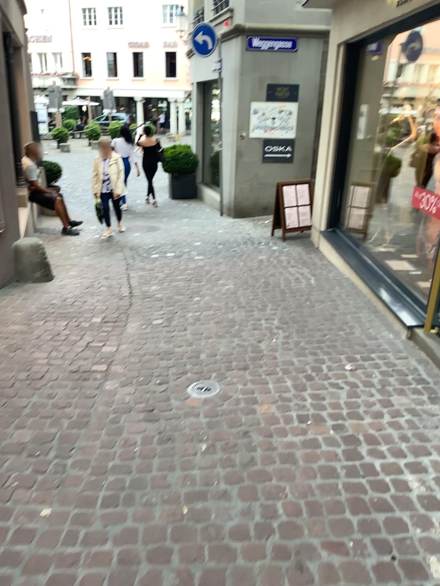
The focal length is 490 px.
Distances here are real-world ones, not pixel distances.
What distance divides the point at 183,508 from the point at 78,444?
727mm

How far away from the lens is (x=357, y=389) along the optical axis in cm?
300

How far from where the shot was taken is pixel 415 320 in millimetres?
3689

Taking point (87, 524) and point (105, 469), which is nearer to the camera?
point (87, 524)

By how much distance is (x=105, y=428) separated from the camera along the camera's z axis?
2615mm

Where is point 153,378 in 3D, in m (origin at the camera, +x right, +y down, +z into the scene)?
(-0.43, 0.60, 3.17)

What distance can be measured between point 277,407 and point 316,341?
1014 mm

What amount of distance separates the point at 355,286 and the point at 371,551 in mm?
3369

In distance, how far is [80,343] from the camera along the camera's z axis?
3660 millimetres

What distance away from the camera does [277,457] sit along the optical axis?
2354 mm

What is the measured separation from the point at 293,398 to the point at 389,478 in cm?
79

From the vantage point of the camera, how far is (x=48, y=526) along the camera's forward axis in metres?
1.94

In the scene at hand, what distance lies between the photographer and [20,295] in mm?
4688

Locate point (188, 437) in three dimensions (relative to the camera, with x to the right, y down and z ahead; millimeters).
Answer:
(-162, 784, 2525)

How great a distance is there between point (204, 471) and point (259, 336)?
5.40 feet

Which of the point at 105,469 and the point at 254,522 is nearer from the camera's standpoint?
the point at 254,522

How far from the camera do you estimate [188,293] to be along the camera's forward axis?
4836 mm

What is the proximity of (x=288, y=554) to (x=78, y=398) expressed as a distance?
62.5 inches

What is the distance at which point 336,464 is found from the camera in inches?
90.7

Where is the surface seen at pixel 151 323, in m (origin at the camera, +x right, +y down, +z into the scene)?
(-0.57, 0.31, 4.09)
